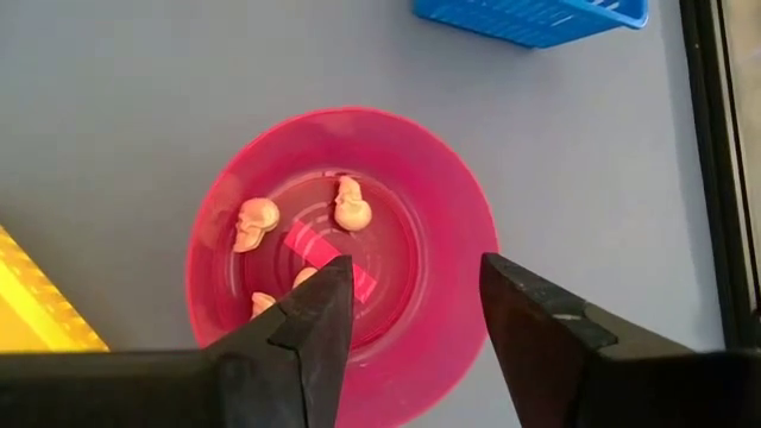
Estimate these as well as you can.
Which way must the yellow tray at pixel (43, 326) move, left or right in the image, to line up with the gripper?
right
Given the yellow tray at pixel (43, 326), is the round pink bowl at pixel (419, 337) left or right of it in the image?
right
would the round pink bowl at pixel (419, 337) travel farther from the camera or closer to it on its way to the yellow tray at pixel (43, 326)?
closer
